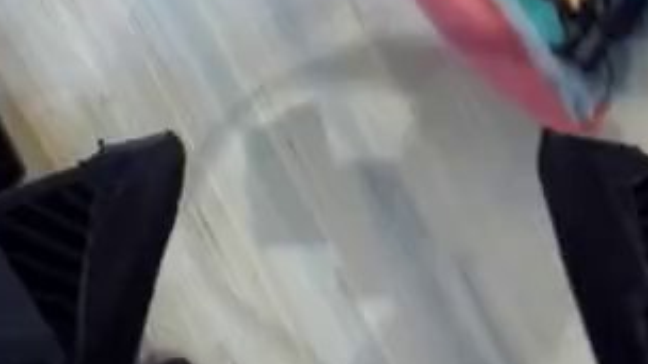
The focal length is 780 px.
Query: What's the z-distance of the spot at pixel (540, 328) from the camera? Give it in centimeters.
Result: Approx. 41.8 centimeters.
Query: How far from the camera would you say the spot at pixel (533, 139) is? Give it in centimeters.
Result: Approx. 39.4 centimeters.
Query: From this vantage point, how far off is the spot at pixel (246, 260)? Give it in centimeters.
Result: Approx. 42.7 centimeters.
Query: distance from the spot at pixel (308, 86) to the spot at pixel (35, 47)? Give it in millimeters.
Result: Approx. 145 millimeters.
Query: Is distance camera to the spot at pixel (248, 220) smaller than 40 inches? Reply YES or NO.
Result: YES.
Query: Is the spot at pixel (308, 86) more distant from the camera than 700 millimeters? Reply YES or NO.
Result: NO.
